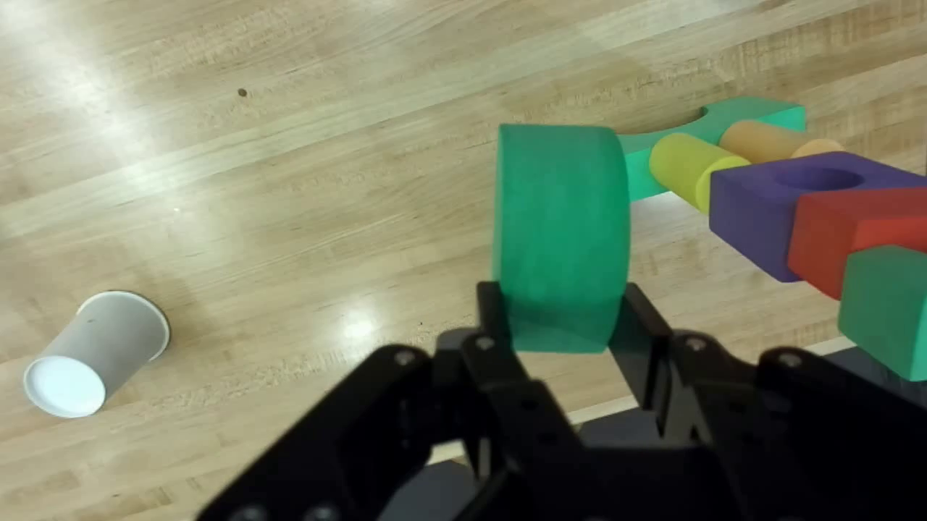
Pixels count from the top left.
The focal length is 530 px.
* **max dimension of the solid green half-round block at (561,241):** 7 centimeters
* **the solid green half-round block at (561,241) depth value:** 15 centimeters
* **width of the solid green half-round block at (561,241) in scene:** 4 centimeters
